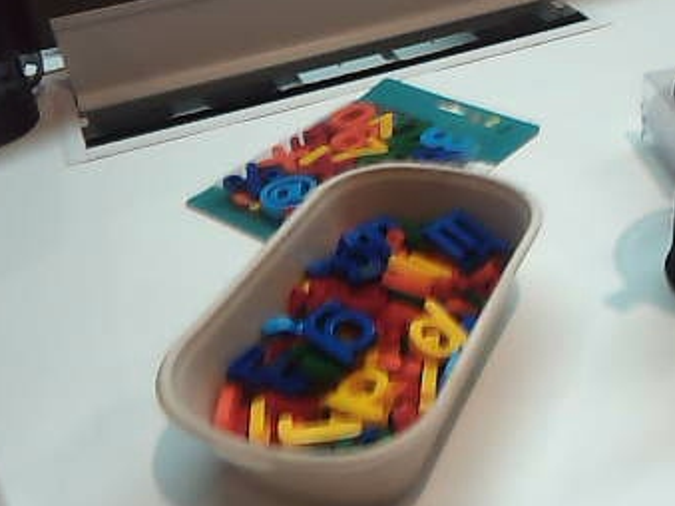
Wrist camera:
How much distance lies between the spot at (335, 419) and the spot at (652, 415), point to point? Measure in meters. Return JSON. -> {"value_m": 0.127}
Please compare the spot at (562, 172) and the spot at (335, 419) and say which is nearer to the camera. Return JSON. -> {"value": "spot at (335, 419)"}
Which of the spot at (271, 363) or the spot at (325, 230) is the shorter distance from the camera? Return JSON. -> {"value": "spot at (271, 363)"}
The spot at (562, 172) and the spot at (596, 214): distance? Measure in meters. Return JSON. -> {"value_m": 0.046}
In this picture, how far from the camera is the spot at (596, 214)? Measure in meters. Return JSON. -> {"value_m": 0.468}
